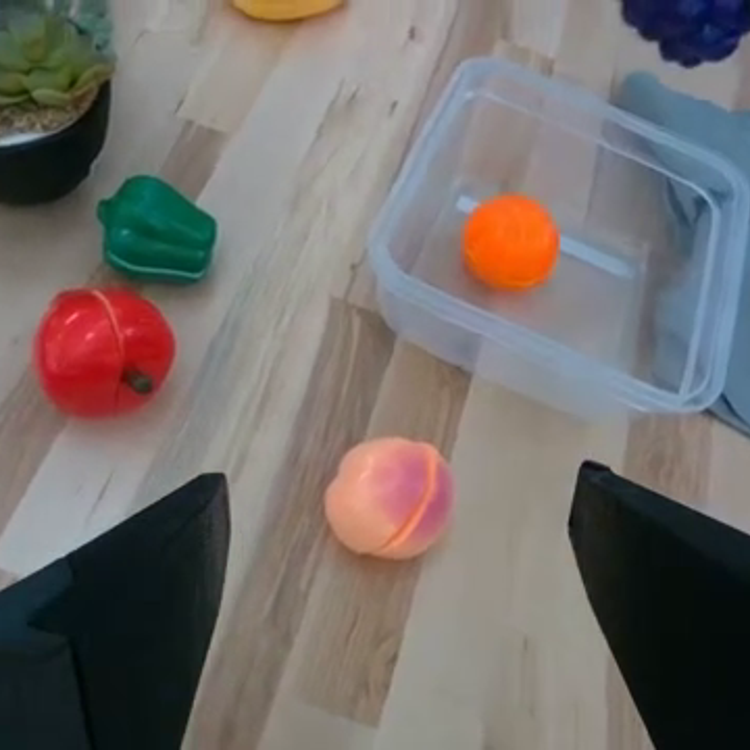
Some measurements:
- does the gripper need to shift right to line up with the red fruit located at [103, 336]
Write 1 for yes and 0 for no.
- 0
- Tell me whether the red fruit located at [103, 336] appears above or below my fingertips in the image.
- In the image, the red fruit located at [103, 336] is above the fingertips.
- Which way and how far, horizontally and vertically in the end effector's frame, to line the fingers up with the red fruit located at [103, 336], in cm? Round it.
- It's 11 cm to the left and 2 cm down in the gripper's frame.
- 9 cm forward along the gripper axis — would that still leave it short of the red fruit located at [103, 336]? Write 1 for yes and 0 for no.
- 1
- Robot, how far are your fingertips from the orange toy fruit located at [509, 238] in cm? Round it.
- It's 27 cm.
